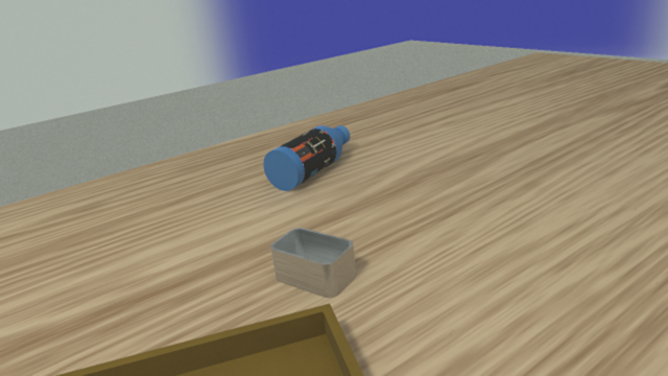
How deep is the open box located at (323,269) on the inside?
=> 3.4 centimeters.
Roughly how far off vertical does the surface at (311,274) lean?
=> 0 degrees.
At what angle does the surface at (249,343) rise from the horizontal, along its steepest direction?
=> 90 degrees.
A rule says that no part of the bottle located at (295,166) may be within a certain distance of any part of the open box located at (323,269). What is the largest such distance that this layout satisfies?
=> 16.1 centimeters.
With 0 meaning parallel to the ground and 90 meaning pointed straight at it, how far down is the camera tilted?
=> 24 degrees.
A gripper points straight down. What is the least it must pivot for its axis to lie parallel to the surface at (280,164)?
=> 0 degrees.
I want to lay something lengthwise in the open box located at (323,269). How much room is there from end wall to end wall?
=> 6.9 centimeters.
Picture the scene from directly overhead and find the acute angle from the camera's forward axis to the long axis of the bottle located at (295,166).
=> 35 degrees.
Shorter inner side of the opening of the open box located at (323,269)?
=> 4.1 centimeters.
